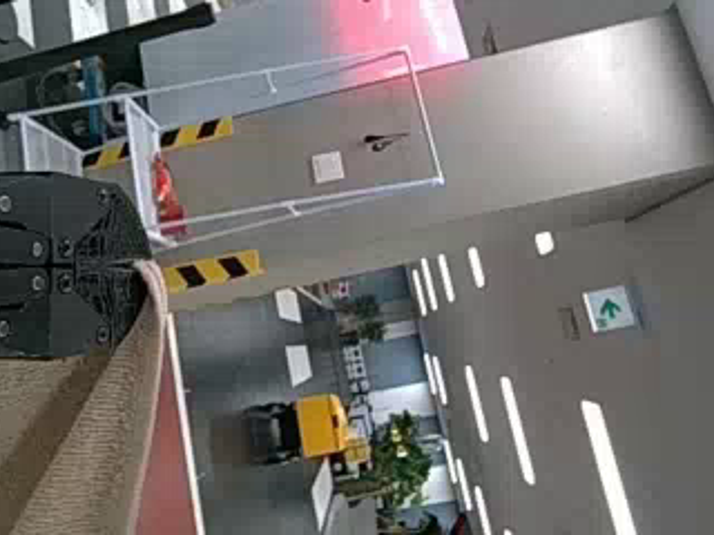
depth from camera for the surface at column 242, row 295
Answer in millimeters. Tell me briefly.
From the lens, the surface at column 242, row 295 is about 2602 millimeters away.
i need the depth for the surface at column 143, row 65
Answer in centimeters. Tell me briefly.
The surface at column 143, row 65 lies at roughly 222.0 centimeters from the camera.
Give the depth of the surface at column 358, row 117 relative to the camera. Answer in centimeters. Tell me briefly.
The distance between the lens and the surface at column 358, row 117 is 207.4 centimeters.
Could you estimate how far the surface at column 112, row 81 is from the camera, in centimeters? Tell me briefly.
The surface at column 112, row 81 is at a depth of 230.6 centimeters.
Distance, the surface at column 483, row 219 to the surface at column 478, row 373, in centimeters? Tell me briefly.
The surface at column 483, row 219 and the surface at column 478, row 373 are 604.1 centimeters apart.
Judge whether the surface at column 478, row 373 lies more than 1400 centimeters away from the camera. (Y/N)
N.
